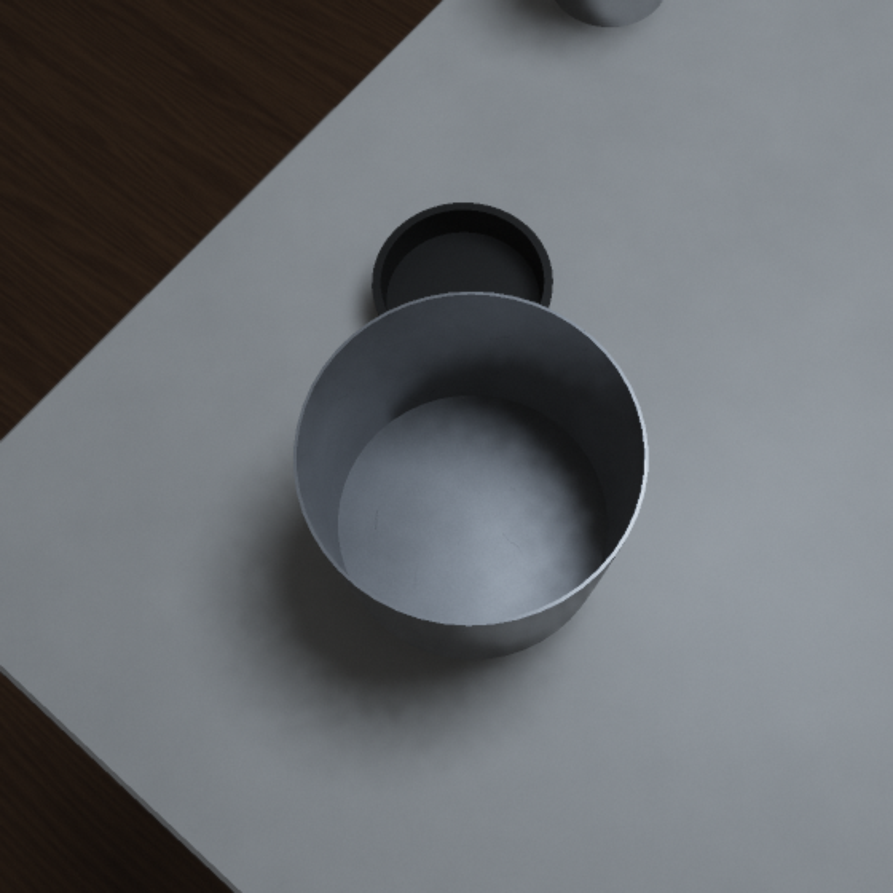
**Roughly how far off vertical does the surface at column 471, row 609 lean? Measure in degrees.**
90

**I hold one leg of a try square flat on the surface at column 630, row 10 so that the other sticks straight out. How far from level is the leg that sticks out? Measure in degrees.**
5

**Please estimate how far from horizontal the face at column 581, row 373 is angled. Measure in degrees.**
88

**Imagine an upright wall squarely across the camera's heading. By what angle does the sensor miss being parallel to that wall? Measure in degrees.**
70

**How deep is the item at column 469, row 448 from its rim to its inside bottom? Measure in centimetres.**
7.6

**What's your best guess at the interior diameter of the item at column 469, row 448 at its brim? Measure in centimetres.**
10.6

